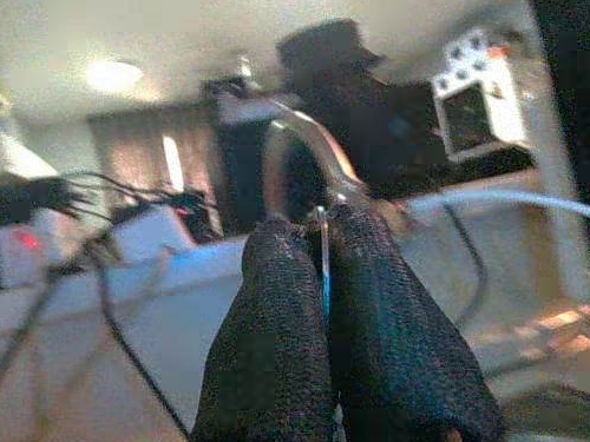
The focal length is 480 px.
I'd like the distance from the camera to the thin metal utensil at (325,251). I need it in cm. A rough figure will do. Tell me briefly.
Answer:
About 8 centimeters.
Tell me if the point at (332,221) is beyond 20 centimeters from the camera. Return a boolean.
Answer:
false
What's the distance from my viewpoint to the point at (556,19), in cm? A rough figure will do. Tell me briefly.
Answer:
Somewhere near 46 centimeters.
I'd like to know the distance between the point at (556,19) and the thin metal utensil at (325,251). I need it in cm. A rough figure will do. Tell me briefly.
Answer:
Best guess: 49 centimeters.
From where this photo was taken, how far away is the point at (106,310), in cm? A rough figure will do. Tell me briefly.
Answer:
43 centimeters or so.
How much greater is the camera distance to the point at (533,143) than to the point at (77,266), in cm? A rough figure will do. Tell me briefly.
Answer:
Just about 9 centimeters.
